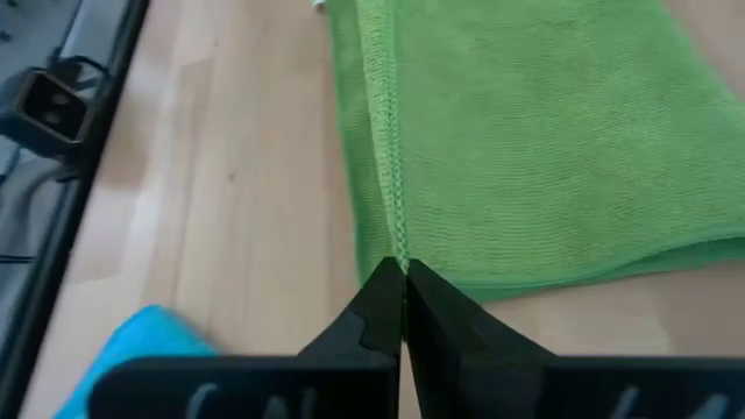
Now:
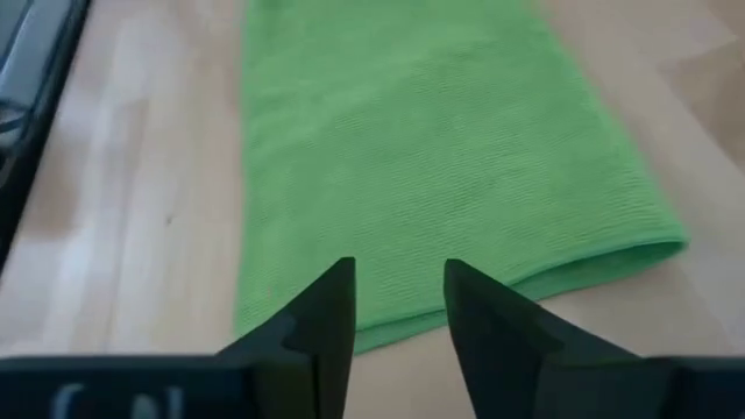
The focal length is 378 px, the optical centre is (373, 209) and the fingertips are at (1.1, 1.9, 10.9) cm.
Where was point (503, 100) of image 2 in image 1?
[601, 65]
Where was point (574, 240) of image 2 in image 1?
[672, 225]
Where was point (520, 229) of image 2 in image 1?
[621, 211]
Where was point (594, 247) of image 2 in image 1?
[695, 234]
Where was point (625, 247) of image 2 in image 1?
[726, 237]
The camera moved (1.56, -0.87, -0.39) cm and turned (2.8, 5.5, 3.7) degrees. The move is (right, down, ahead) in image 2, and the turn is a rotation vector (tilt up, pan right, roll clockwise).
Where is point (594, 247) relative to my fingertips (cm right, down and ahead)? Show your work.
Same point in image 1: (695, 234)
Lens distortion: small
With the camera's turn undone = (695, 234) rotated by (-2.8, -5.5, -3.7) degrees = (639, 232)
Parallax in x = 639 - 594 = 45 px
Pixels from centre = 639 - 373 = 266 px
Depth = (focal length * move right - pixels from centre * move ahead) / parallax = (378 * 1.56 - 266 * (-0.39)) / 45 = (589.68 - (-103.74)) / 45 = 693.42 / 45 = 15.4 cm
Right of the camera = (x - centre x) * depth / focal length = (594 - 373) * 15.4 / 378 = 9.0 cm
Down from the camera = (y - centre y) * depth / focal length = (247 - 209) * 15.4 / 378 = 1.5 cm
From the fingertips = (right, down, depth) - fingertips = (9.0, 1.5, 15.4) - (1.1, 1.9, 10.9) = (7.9, -0.4, 4.5) cm
Between the fingers? no
